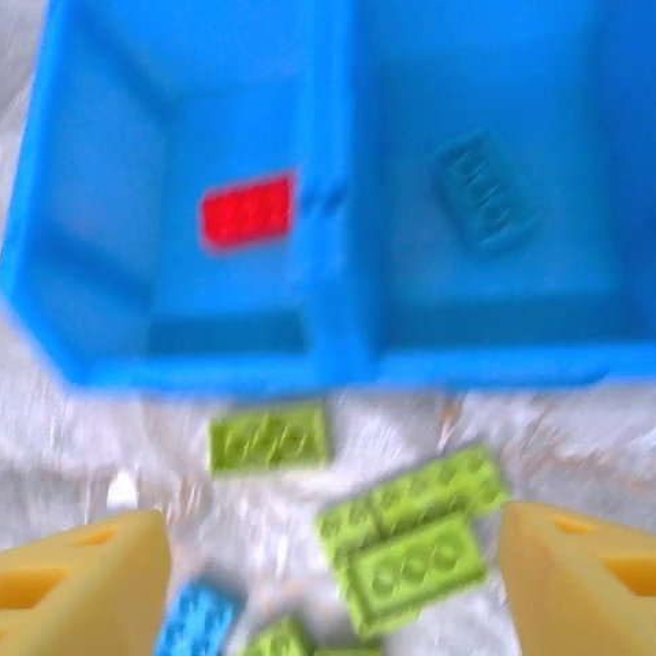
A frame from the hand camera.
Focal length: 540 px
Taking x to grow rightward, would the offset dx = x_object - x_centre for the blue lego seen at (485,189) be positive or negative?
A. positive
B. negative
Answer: A. positive
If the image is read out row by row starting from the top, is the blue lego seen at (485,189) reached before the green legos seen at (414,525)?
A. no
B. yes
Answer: B. yes
